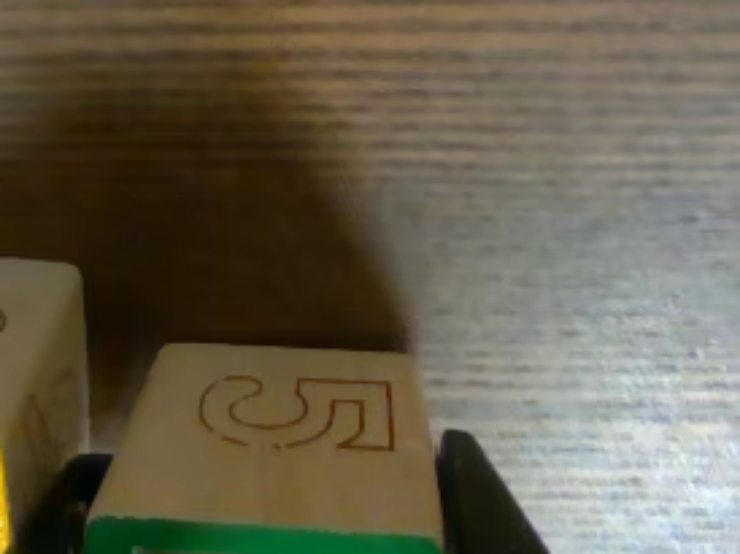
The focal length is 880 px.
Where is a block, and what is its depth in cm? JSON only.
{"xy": [266, 517], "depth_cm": 7.6}
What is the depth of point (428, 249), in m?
0.096
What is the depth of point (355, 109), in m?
0.090
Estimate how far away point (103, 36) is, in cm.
8.9
